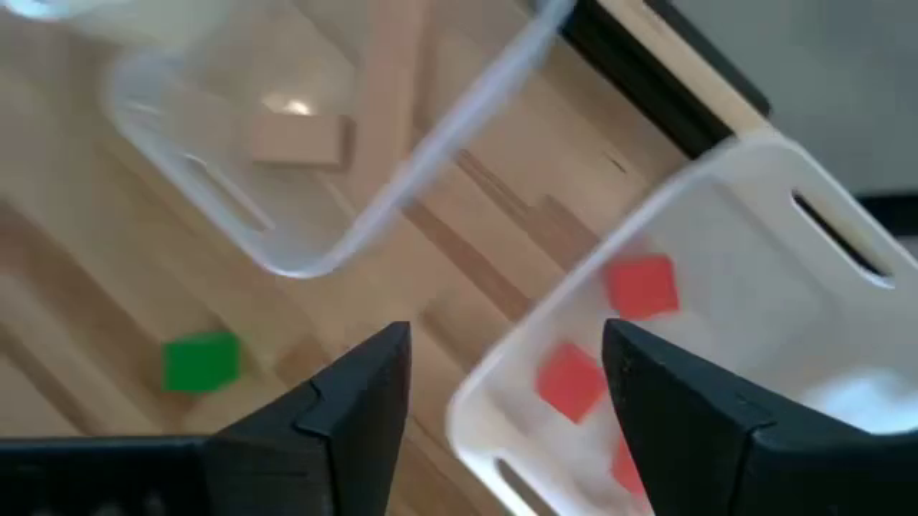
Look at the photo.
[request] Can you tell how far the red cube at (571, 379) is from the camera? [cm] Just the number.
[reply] 25.5
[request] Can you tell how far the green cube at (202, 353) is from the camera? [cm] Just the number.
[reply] 27.5
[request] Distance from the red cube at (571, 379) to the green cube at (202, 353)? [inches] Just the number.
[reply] 8.5
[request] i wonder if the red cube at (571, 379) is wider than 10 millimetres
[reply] Yes.
